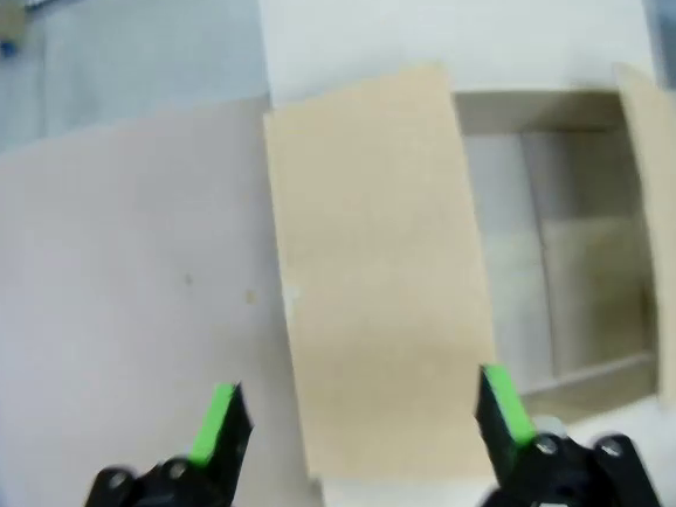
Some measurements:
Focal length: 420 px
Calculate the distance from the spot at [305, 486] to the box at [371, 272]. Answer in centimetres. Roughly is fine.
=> 24 centimetres
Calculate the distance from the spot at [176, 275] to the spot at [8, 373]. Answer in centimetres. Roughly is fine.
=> 25 centimetres
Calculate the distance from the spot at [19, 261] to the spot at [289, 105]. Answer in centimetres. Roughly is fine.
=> 35 centimetres
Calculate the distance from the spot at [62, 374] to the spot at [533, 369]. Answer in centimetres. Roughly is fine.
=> 48 centimetres
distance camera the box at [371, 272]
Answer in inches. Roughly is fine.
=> 10 inches
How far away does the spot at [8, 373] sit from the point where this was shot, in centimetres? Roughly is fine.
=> 36 centimetres
